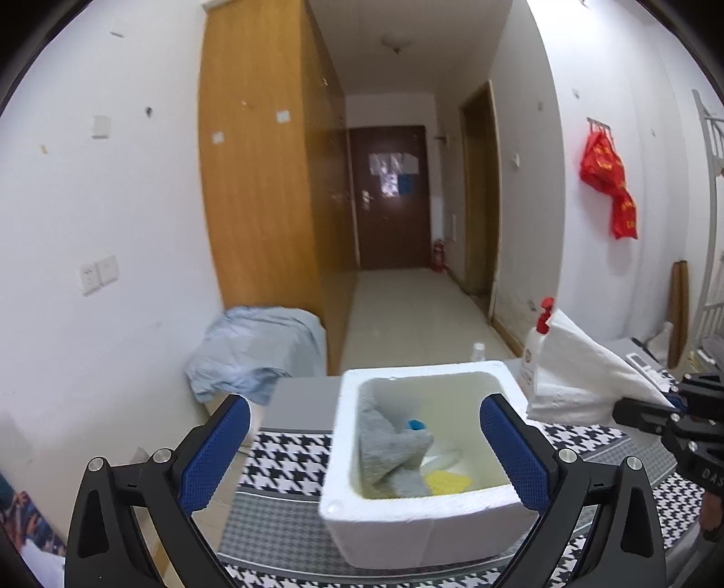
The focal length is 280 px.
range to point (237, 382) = 3.3 feet
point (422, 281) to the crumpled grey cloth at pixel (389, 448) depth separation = 10.3 feet
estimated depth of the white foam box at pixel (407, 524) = 0.5 feet
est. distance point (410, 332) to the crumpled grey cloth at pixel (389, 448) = 6.7 feet
